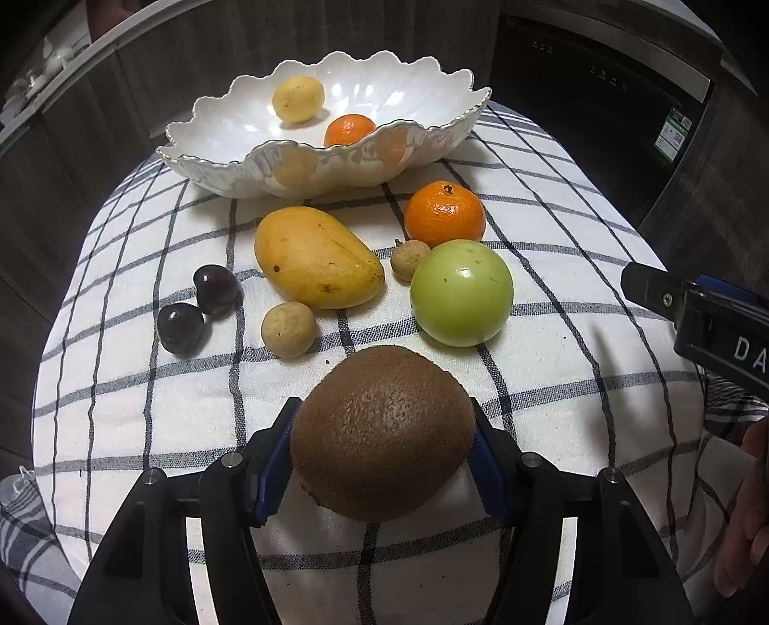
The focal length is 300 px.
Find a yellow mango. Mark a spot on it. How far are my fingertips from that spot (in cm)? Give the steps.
Where the fingertips would meet: at (380, 404), depth: about 13.1 cm
Yellow mango: at (311, 256), depth: about 13.2 cm
Forward = object depth - fingertip depth = 13.2 - 13.1 = 0.1 cm
Right of the fingertips: about -3.2 cm
Down from the fingertips: about -6.7 cm
Total distance = sqrt(forward^2 + right^2 + down^2) = sqrt(0.1^2 + (-3.2)^2 + (-6.7)^2) = 7.4 cm
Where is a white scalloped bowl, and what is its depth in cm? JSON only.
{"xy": [423, 109], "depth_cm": 24.0}
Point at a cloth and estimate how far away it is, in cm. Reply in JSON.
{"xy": [583, 376], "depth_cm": 13.2}
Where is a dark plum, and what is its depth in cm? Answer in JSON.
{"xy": [180, 322], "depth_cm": 12.9}
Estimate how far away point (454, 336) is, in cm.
12.2
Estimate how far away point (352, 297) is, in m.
0.138
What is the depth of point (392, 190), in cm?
20.4
